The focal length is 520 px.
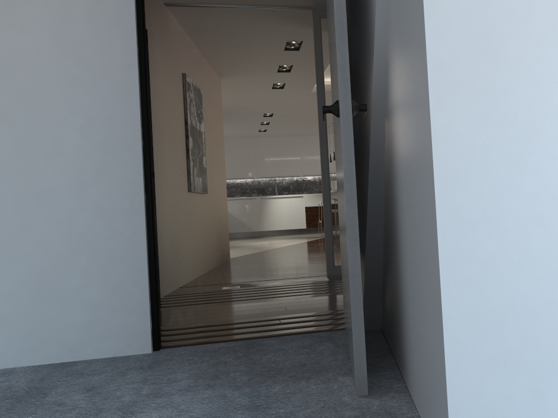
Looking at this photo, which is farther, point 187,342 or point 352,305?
point 187,342

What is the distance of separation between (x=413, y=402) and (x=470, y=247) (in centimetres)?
73

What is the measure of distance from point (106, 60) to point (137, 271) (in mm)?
985

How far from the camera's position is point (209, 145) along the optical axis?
6.31 meters

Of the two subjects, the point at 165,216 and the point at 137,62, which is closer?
the point at 137,62

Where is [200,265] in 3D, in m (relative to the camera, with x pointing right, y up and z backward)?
(-0.80, -0.58, -5.56)

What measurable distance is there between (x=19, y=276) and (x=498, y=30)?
2.23 meters

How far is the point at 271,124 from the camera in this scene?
37.1 feet

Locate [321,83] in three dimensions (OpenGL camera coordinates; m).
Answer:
(0.40, 1.17, -4.81)

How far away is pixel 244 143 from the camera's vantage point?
13.2 meters

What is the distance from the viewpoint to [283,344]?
246cm

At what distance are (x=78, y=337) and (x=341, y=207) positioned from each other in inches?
52.5

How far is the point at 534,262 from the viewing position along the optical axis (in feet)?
3.55

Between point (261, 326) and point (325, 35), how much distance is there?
304 cm

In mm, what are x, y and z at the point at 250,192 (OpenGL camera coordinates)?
(-713, 427, -13513)

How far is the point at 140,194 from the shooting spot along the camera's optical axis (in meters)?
2.51

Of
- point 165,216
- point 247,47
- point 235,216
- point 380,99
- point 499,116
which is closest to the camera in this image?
point 499,116

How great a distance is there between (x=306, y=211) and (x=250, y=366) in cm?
1084

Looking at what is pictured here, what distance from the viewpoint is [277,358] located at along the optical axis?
2.23 meters

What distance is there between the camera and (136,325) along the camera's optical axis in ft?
8.20

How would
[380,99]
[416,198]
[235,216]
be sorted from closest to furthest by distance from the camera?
[416,198]
[380,99]
[235,216]

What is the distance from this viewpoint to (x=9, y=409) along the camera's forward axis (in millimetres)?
1903

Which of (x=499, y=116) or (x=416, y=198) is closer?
(x=499, y=116)
